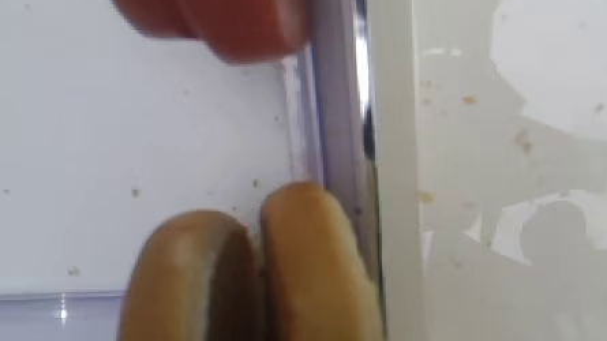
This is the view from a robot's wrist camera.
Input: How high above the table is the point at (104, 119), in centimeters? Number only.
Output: 0.0
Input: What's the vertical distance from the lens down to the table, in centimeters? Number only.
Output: 16.5
